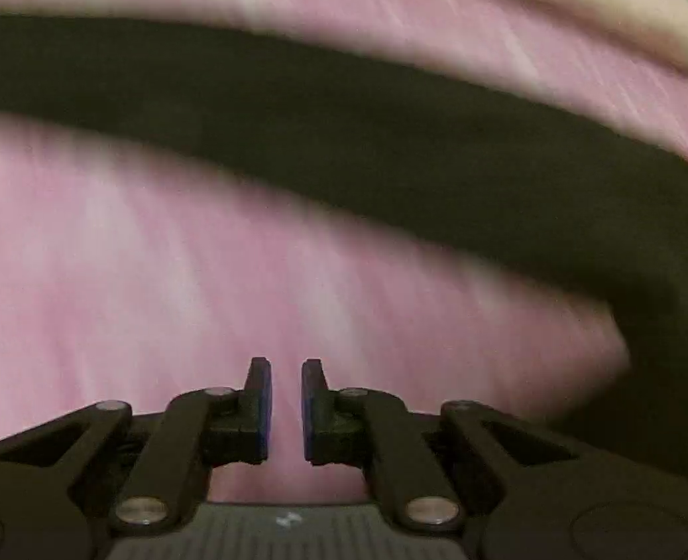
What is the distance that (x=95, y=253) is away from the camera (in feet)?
0.704

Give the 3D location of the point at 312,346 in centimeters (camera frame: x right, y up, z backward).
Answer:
(-1.5, -3.2, -23.3)

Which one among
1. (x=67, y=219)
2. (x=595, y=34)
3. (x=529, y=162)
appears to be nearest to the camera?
(x=67, y=219)

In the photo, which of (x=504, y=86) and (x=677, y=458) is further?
(x=504, y=86)

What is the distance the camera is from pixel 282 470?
0.189m

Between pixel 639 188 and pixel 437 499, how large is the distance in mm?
392

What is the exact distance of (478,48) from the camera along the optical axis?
1.410ft

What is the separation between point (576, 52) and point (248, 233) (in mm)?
526

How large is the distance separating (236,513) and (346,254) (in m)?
0.207

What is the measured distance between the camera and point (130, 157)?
247 mm

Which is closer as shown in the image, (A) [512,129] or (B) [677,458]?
(B) [677,458]

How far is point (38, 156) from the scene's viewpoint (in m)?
0.227

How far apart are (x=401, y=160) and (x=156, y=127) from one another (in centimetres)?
15.3

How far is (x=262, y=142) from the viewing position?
11.06 inches

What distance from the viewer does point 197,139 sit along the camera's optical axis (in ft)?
0.878

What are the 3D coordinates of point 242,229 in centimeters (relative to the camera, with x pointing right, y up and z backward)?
(-5.2, 2.5, -24.9)

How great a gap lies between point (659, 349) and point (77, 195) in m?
0.368

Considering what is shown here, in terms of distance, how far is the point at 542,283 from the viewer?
0.294m

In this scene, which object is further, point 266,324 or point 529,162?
point 529,162

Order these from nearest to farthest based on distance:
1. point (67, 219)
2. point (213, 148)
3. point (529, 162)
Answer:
point (67, 219) < point (213, 148) < point (529, 162)

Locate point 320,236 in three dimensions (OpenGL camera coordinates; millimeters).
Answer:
(-12, 23, -263)

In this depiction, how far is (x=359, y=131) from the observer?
0.309 metres

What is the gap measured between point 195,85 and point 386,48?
0.556 feet
